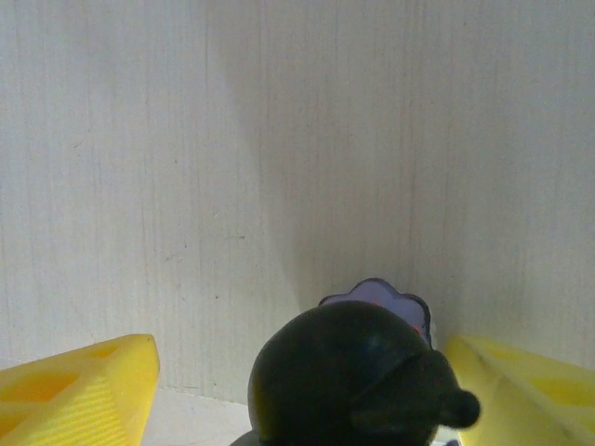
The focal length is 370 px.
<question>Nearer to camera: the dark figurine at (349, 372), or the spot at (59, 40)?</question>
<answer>dark figurine at (349, 372)</answer>
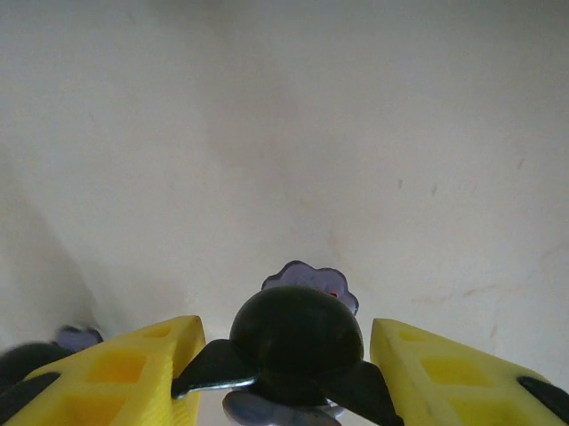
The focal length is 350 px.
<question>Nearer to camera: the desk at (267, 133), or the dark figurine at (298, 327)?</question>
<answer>dark figurine</answer>
